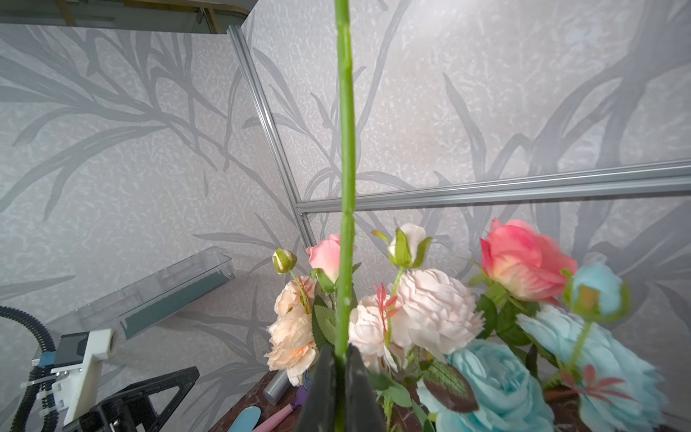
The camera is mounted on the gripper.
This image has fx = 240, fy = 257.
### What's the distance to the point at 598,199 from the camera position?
approx. 37.2 cm

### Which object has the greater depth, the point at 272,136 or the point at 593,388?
the point at 272,136

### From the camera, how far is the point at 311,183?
approx. 81.0 cm

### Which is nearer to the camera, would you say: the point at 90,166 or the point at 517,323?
the point at 517,323

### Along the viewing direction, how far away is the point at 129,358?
approx. 58.5 cm

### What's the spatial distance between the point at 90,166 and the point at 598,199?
approx. 97.3 cm

